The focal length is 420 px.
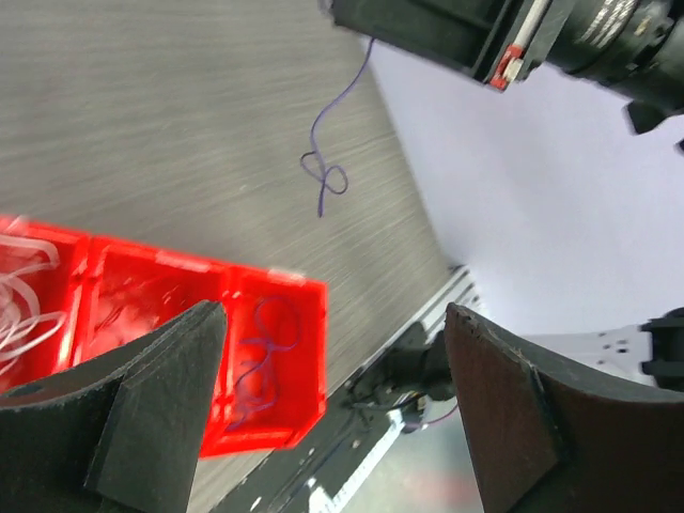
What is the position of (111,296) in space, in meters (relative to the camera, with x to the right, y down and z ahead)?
(-0.213, 0.035, 0.384)

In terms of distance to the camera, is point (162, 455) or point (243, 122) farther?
point (243, 122)

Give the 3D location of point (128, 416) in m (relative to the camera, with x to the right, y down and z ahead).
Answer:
(-0.041, 0.030, 0.080)

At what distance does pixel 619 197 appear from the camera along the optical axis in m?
0.64

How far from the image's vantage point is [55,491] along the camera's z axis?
6.3 cm

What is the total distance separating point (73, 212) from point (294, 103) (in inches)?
13.26

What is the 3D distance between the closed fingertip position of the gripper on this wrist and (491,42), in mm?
155

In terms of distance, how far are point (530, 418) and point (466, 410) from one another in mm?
42

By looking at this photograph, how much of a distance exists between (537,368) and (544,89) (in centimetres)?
68.3

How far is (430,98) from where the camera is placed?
0.76 meters

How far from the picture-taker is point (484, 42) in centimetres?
20.6

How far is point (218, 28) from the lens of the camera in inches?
20.81

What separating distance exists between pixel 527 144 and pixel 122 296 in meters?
0.64

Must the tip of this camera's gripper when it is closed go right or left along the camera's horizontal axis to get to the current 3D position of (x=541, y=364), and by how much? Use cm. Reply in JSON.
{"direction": "right", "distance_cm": 4.5}

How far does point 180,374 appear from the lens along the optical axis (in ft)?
0.35

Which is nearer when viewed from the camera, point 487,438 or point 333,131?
point 487,438

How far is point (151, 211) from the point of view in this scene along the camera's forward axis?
0.43 m

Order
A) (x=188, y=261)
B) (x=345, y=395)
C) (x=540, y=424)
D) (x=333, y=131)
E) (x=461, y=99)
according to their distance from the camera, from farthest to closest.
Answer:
(x=461, y=99) → (x=333, y=131) → (x=345, y=395) → (x=188, y=261) → (x=540, y=424)

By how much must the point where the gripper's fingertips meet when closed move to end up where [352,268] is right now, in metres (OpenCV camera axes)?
(0.017, -0.003, 0.475)

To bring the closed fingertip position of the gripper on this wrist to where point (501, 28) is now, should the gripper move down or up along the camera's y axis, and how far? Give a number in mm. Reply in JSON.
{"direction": "up", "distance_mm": 128}

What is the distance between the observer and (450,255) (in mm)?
852

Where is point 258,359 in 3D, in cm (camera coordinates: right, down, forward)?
(-9.7, 11.6, 48.1)

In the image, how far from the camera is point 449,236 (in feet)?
2.79

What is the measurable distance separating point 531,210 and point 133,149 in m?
0.62

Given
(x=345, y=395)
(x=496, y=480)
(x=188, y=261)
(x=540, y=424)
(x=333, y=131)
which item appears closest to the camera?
(x=540, y=424)

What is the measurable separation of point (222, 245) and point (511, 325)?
2.039ft

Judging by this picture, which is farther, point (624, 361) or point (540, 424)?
point (624, 361)
